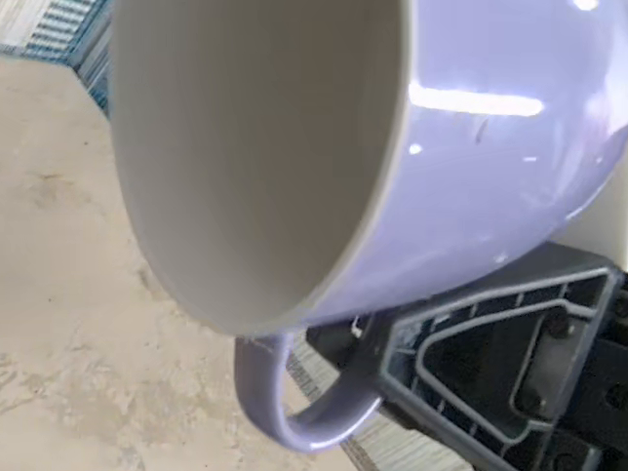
Quick check: how far is the spot at (x=327, y=307) from the spot at (x=621, y=443)?
A: 21.1 centimeters
B: 33.5 centimeters
C: 13.3 centimeters
D: 53.1 centimeters
C: 13.3 centimeters
Compute the depth of the spot at (x=66, y=469) in camera coordinates.
A: 71.1 centimeters
B: 42.6 centimeters
B: 42.6 centimeters
The spot at (x=389, y=354) further away than the spot at (x=493, y=395)?
A: Yes
B: No
B: No
